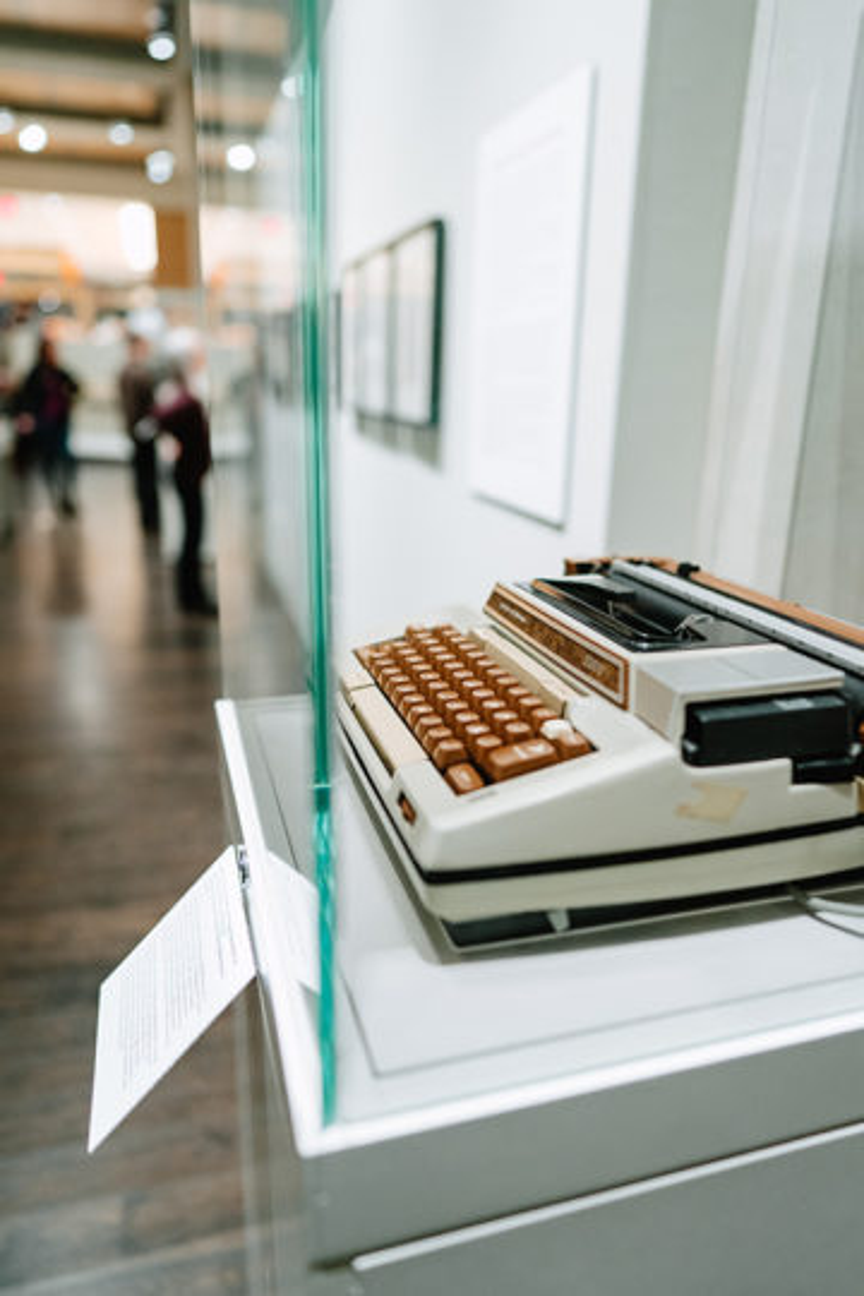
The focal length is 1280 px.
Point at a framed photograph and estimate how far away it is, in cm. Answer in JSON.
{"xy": [418, 325], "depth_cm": 266.5}
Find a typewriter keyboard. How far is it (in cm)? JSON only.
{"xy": [462, 709], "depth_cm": 112.9}
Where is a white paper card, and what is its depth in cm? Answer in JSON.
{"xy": [529, 301], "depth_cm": 200.0}
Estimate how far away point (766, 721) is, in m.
1.042
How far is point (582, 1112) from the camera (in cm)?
95.6
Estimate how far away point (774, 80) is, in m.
1.593
